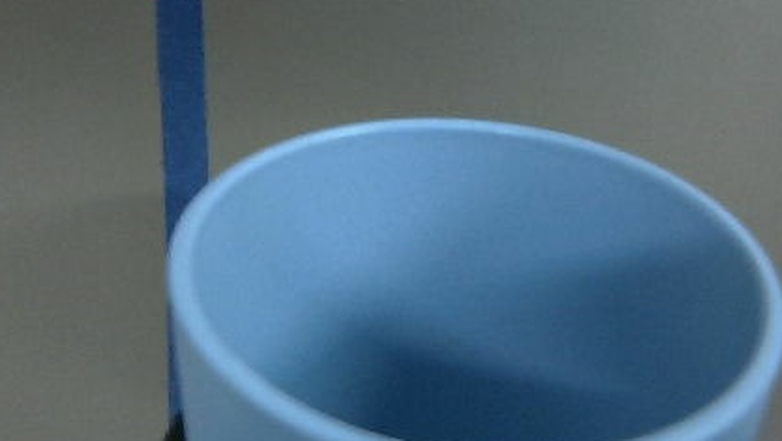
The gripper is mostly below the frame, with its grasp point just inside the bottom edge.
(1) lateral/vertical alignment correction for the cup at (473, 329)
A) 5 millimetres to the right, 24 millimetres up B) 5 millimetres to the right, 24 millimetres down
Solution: A
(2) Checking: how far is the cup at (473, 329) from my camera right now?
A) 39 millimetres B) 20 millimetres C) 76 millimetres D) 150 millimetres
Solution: D
